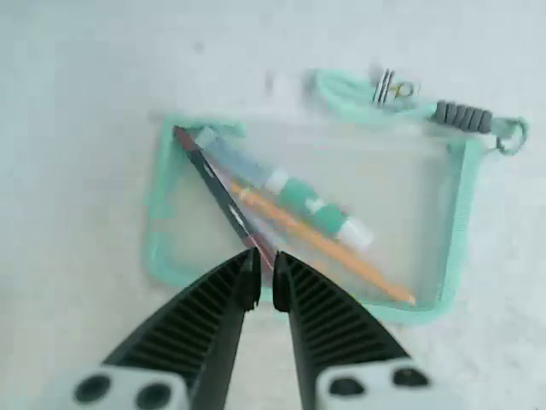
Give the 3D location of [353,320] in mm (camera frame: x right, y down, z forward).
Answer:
(18, 29, 98)

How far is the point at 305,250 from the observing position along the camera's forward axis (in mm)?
283

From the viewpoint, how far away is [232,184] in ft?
0.96

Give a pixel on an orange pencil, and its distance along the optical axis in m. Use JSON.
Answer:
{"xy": [323, 248], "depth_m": 0.281}

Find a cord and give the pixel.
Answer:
(358,90)

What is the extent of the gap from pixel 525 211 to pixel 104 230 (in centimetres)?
31.0

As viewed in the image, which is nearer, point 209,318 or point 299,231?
point 209,318

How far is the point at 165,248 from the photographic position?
0.972 ft

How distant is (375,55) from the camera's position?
28.7cm

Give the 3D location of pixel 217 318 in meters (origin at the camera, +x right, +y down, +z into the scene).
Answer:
(-0.016, 0.029, 0.100)

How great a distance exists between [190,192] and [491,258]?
22.3cm

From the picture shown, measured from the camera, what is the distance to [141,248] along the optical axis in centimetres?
29.9

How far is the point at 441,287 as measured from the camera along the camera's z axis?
0.886ft

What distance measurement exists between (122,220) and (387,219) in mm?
203

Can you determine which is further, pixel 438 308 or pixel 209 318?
pixel 438 308

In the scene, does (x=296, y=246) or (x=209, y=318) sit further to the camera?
(x=296, y=246)

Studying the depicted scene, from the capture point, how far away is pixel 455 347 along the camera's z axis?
0.877 feet

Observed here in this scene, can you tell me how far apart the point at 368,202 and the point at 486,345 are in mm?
125

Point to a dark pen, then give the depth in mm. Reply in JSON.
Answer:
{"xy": [214, 184], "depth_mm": 291}

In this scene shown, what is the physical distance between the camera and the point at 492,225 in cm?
26.8
